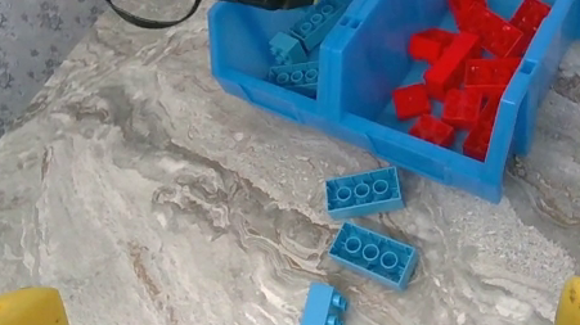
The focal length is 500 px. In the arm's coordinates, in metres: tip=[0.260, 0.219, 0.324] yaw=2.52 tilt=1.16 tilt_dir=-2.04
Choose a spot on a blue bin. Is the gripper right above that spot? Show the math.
Blue bin: pixel (440, 163)
Where the gripper would land: below the image
Offset right in the image ≈ 0.022 m
Offset up in the image ≈ 0.183 m
Image right, in the arm's axes = (cos(yaw), sin(yaw)) = (cos(2.52), sin(2.52)) = (-0.813, 0.582)
Image up, in the arm's axes = (-sin(yaw), cos(yaw)) = (-0.582, -0.813)
Move = offset right × image right + offset up × image up = 0.022 × (-0.813, 0.582) + 0.183 × (-0.582, -0.813) = (-0.124, -0.136) m
Target = tip + move = (0.260, 0.219) + (-0.124, -0.136) = (0.136, 0.083) m
Length of the move = √((-0.124)² + (-0.136)²) = 0.184 m
Lined up (within 0.02 m)? 0.184 ≥ 0.02, so no
